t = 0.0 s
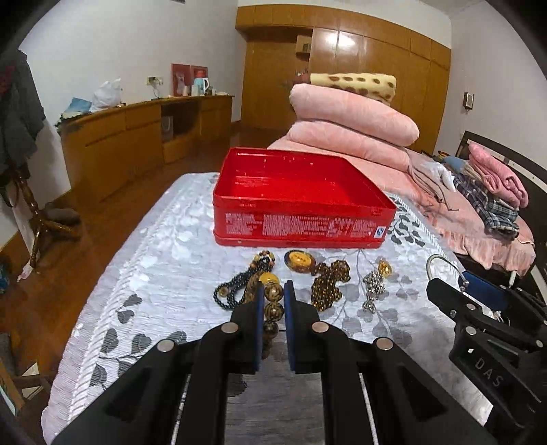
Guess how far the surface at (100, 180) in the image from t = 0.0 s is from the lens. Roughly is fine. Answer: ~103 centimetres
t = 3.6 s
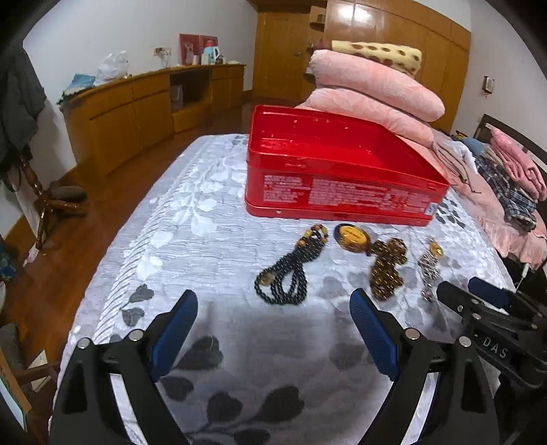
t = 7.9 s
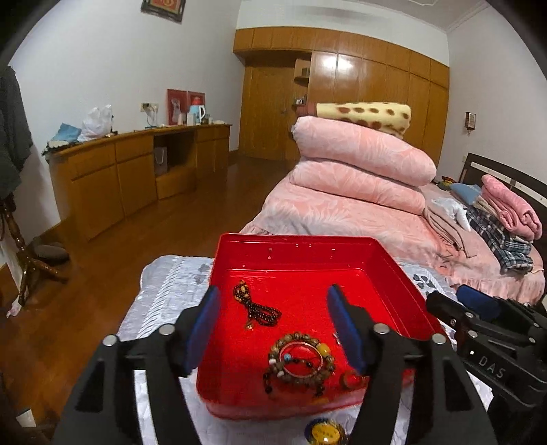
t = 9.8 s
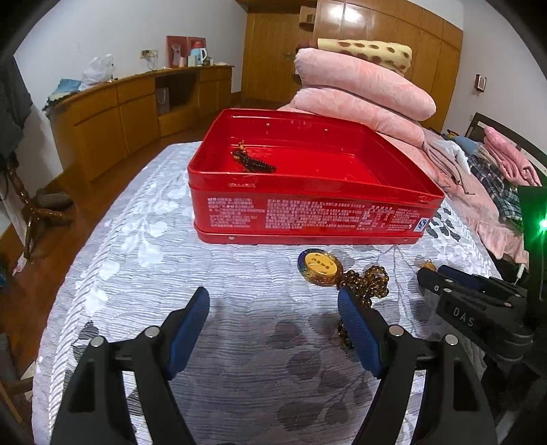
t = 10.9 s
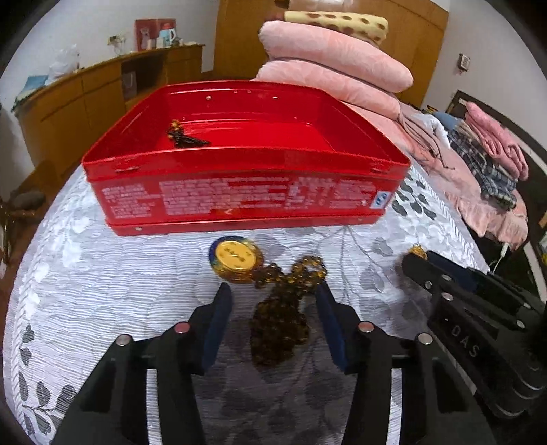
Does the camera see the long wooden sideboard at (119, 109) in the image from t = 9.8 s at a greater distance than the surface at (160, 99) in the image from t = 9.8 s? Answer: no
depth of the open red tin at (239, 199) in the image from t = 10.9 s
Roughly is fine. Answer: ~13 centimetres
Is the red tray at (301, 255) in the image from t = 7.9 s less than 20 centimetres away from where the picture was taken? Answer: no
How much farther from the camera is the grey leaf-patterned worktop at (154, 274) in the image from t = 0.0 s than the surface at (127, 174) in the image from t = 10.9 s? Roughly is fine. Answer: 11 centimetres
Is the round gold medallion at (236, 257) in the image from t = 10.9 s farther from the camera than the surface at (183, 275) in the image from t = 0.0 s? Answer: no
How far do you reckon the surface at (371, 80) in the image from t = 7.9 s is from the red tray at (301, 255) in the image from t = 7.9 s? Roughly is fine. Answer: ~329 centimetres
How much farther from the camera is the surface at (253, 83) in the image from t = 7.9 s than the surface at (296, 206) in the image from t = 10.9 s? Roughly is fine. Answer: 296 centimetres
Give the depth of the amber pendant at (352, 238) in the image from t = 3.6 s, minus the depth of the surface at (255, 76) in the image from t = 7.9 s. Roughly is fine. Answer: -284 centimetres
